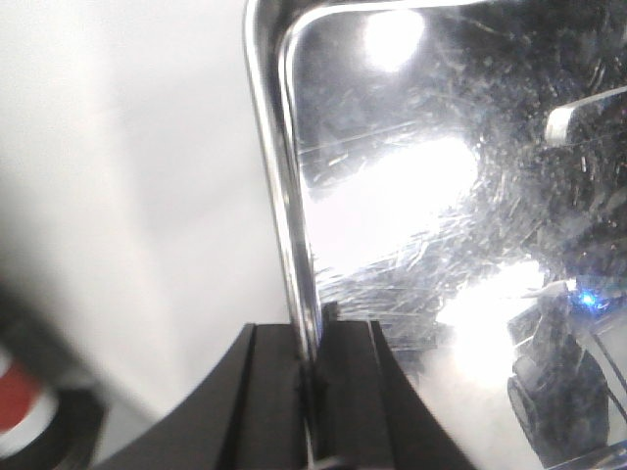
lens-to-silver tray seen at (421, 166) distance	6.4 inches
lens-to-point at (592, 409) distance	7.4 inches
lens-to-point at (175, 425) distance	3.0 inches
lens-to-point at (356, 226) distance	6.4 inches
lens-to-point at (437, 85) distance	6.3 inches
